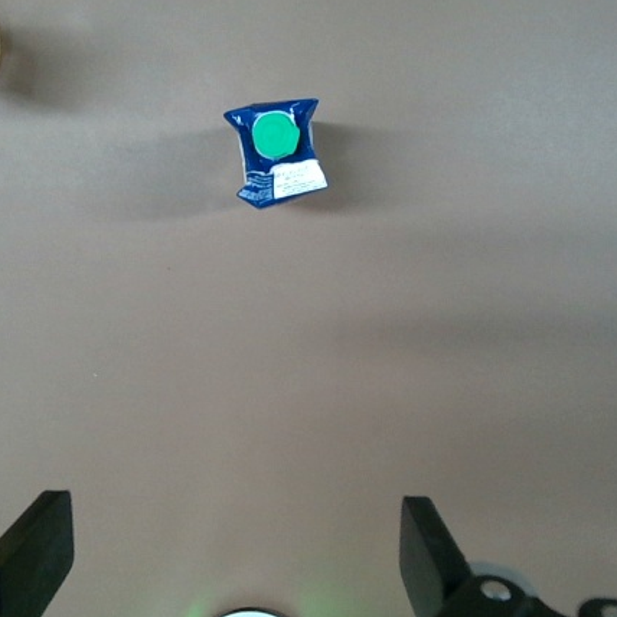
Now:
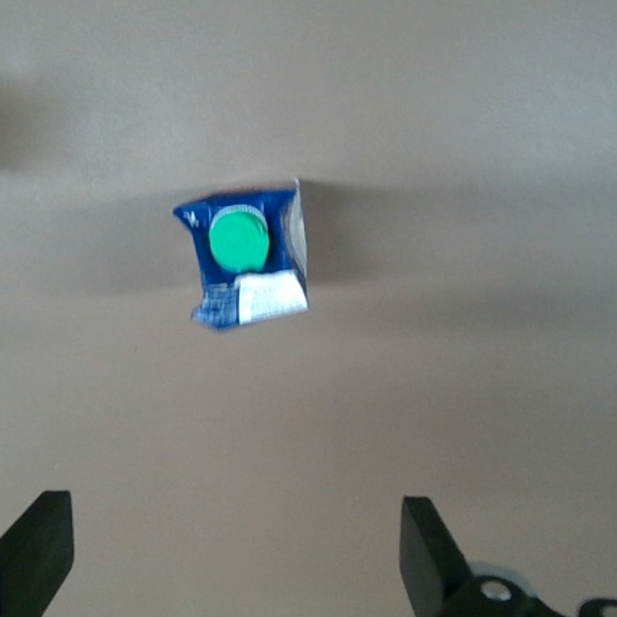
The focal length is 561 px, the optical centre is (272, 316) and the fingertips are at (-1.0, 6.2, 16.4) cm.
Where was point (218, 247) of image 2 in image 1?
[259, 140]
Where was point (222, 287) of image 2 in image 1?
[261, 174]
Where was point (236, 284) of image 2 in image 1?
[272, 171]
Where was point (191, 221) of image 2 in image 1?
[237, 122]
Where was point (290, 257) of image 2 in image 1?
[313, 151]
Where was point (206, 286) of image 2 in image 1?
[249, 172]
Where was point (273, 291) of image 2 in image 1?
[300, 176]
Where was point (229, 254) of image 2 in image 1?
[268, 145]
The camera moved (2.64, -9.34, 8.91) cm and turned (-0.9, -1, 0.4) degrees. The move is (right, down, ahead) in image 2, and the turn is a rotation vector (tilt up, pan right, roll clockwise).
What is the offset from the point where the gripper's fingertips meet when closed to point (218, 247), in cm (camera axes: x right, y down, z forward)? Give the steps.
In image 1: (259, 140)
Lens distortion: small
Without the rotation = (259, 140) rotated by (0.9, 1, -0.4) degrees = (267, 130)
Disparity in y = 130 - 247 = -117 px
Pixels from centre = 130 - 316 = -186 px
Depth = (focal length * move down - pixels from centre * move ahead) / disparity = (561 * (-9.34) - (-186) * 8.91) / (-117) = (-5239.74 - (-1657.26)) / (-117) = -3582.48 / (-117) = 30.6 cm
Right of the camera = (x - centre x) * depth / focal length = (218 - 272) * 30.6 / 561 = -2.9 cm
Down from the camera = (y - centre y) * depth / focal length = (247 - 316) * 30.6 / 561 = -3.8 cm
Offset = (right, down, depth) - fingertips = (-2.9, -3.8, 30.6) - (-1.0, 6.2, 16.4) = (-1.9, -10.0, 14.2) cm
Between the fingers? no
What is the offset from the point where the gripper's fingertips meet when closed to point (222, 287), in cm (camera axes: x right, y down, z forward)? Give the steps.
In image 1: (261, 174)
Lens distortion: small
Without the rotation = (261, 174) rotated by (0.9, 1, -0.4) degrees = (270, 165)
Disparity in y = 165 - 287 = -122 px
Pixels from centre = 165 - 316 = -151 px
Depth = (focal length * move down - pixels from centre * move ahead) / disparity = (561 * (-9.34) - (-151) * 8.91) / (-122) = (-5239.74 - (-1345.41)) / (-122) = -3894.33 / (-122) = 31.9 cm
Right of the camera = (x - centre x) * depth / focal length = (222 - 272) * 31.9 / 561 = -2.8 cm
Down from the camera = (y - centre y) * depth / focal length = (287 - 316) * 31.9 / 561 = -1.6 cm
Offset = (right, down, depth) - fingertips = (-2.8, -1.6, 31.9) - (-1.0, 6.2, 16.4) = (-1.8, -7.8, 15.5) cm
Between the fingers? no
